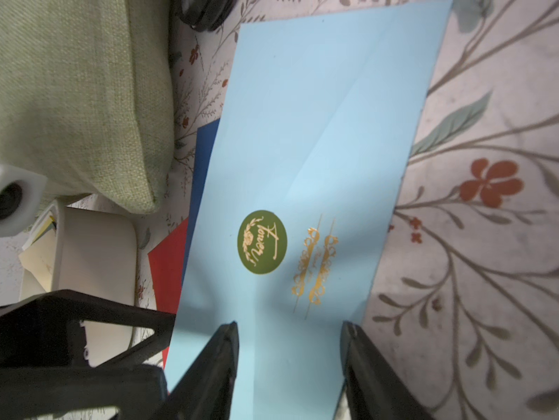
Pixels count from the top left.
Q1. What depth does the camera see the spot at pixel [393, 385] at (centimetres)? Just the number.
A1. 6

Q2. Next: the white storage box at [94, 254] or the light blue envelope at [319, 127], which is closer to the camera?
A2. light blue envelope

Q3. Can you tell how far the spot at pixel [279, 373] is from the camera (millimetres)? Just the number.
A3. 118

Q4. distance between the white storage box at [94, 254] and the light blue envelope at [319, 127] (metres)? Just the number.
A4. 0.22

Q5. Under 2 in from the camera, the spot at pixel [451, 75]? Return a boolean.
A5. False

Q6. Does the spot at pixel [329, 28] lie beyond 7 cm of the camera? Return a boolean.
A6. True

